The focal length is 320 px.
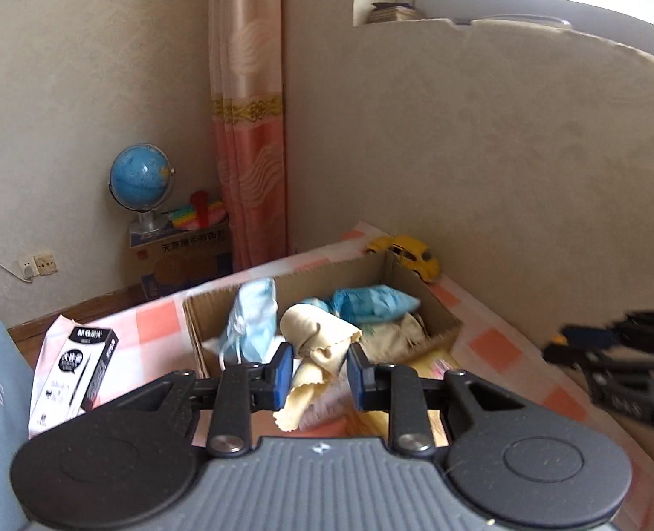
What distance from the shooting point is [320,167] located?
0.688 meters

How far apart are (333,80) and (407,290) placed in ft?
1.465

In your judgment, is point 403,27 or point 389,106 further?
point 389,106

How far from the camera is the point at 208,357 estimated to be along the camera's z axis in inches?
10.29

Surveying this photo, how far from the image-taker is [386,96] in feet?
1.472

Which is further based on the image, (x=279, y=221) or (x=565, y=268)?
(x=279, y=221)

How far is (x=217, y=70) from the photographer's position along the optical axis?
66.7 centimetres

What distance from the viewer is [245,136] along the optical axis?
70.5cm

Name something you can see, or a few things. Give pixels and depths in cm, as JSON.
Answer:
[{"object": "cream cloth", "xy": [320, 330], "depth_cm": 14.1}, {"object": "box", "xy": [410, 279], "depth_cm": 33.2}, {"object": "black-and-white carton", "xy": [75, 372], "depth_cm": 24.7}]

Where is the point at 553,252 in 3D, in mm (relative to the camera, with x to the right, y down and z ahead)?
(255, -16, 292)

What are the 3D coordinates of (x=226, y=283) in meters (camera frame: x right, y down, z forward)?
(-0.135, 0.024, 0.415)

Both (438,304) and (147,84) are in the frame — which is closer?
(438,304)

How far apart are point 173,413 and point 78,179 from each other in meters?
1.161

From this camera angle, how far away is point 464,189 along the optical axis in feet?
1.258

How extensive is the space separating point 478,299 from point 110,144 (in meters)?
1.134

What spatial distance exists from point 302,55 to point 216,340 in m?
0.641

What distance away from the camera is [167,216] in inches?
39.19

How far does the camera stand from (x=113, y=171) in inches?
30.54
